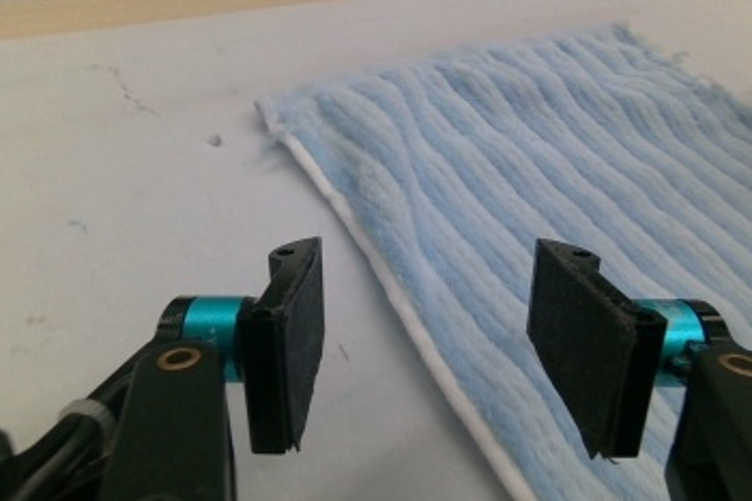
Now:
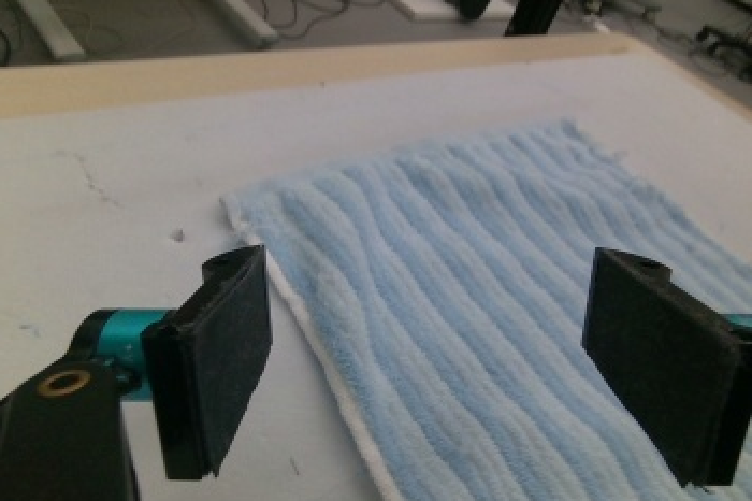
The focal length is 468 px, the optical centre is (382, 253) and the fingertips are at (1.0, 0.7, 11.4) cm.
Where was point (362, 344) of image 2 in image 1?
[408, 235]
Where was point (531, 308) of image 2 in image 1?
[585, 206]
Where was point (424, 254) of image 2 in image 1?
[469, 154]
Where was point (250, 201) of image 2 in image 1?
[286, 105]
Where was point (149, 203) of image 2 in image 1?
[185, 111]
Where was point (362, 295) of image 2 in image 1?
[405, 188]
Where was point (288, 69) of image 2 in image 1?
out of view
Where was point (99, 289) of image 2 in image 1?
[143, 189]
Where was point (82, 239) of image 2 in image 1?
[122, 145]
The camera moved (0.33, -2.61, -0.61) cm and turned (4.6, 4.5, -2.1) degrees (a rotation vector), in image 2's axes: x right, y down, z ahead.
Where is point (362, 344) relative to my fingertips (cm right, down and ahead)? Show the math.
Same point in image 1: (408, 235)
Lens distortion: small
Without the rotation = (408, 235) rotated by (-4.6, -4.5, 2.1) degrees = (371, 273)
Shift in y = 273 - 344 = -71 px
Pixels from centre = 273 - 253 = 20 px
Depth = (focal length * move down - pixels from centre * move ahead) / shift = (468 * (-2.61) - 20 * (-0.61)) / (-71) = (-1221.48 - (-12.2)) / (-71) = -1209.28 / (-71) = 17.0 cm
Right of the camera = (x - centre x) * depth / focal length = (362 - 382) * 17.0 / 468 = -0.7 cm
Down from the camera = (y - centre y) * depth / focal length = (344 - 253) * 17.0 / 468 = 3.3 cm
From the fingertips = (right, down, depth) - fingertips = (-0.7, 3.3, 17.0) - (1.0, 0.7, 11.4) = (-1.7, 2.6, 5.6) cm
Between the fingers? no
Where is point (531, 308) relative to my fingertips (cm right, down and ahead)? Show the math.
Same point in image 1: (585, 206)
Lens distortion: small
Without the rotation = (585, 206) rotated by (-4.6, -4.5, 2.1) degrees = (543, 251)
Shift in y = 251 - 308 = -57 px
Pixels from centre = 251 - 253 = -2 px
Depth = (focal length * move down - pixels from centre * move ahead) / shift = (468 * (-2.61) - (-2) * (-0.61)) / (-57) = (-1221.48 - 1.22) / (-57) = -1222.7 / (-57) = 21.5 cm
Right of the camera = (x - centre x) * depth / focal length = (531 - 382) * 21.5 / 468 = 6.8 cm
Down from the camera = (y - centre y) * depth / focal length = (308 - 253) * 21.5 / 468 = 2.5 cm
From the fingertips = (right, down, depth) - fingertips = (6.8, 2.5, 21.5) - (1.0, 0.7, 11.4) = (5.8, 1.8, 10.1) cm
Between the fingers? no
